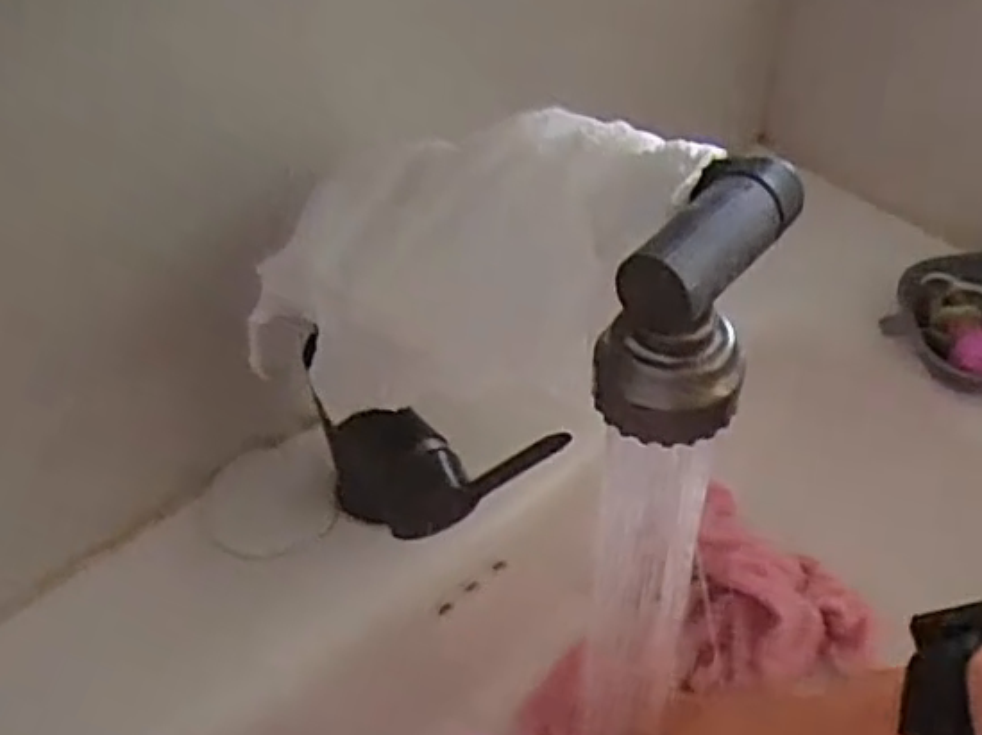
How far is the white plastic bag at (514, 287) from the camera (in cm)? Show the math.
Edges: (627, 122), (477, 467)
True size ≈ 15.1 cm
Apparent size = sqrt((627 - 477)^2 + (467 - 122)^2) = 376 px
Focal length ≈ 1010 px
Depth = focal length * true size / apparent size = 1010 * 15.1 / 376 = 40.6 cm
